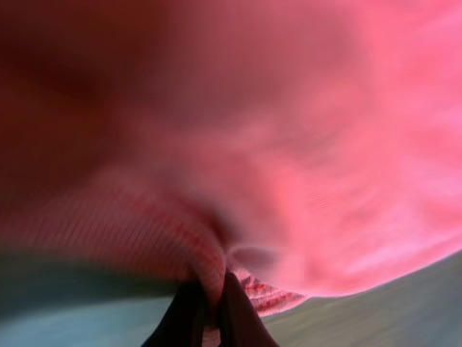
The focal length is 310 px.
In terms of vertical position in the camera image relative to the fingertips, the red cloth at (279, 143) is further up.
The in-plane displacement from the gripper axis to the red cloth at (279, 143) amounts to 2 centimeters to the right and 4 centimeters up.
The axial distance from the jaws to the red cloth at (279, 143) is 1 centimeter.
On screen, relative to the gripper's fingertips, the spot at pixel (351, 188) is higher.
